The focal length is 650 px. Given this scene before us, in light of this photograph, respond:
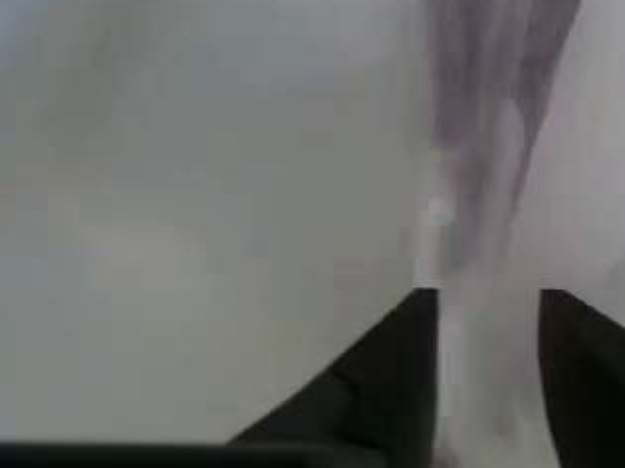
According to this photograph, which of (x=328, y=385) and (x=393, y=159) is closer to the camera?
(x=328, y=385)

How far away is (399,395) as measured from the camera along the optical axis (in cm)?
6.8

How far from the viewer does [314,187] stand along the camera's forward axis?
0.144 metres

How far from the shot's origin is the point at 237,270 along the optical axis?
6.11 inches

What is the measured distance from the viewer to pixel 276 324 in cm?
15.9

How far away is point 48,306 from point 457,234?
100 mm

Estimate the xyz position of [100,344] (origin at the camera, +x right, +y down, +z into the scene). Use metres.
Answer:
(-0.051, 0.027, 0.172)

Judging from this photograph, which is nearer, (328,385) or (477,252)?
(328,385)

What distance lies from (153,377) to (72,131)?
0.066 metres

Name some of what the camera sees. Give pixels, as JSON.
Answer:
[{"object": "clear toothbrush", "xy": [477, 143]}]

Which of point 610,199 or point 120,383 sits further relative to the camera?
point 120,383

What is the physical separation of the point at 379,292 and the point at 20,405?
0.100m

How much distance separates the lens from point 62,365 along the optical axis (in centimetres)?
17.6

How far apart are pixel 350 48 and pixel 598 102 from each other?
0.053m

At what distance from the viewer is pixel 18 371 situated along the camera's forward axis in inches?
7.03

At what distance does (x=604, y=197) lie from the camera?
0.445 feet

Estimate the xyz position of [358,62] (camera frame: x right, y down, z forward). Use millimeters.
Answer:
(10, -35, 131)

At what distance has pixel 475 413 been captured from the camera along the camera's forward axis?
15.5cm
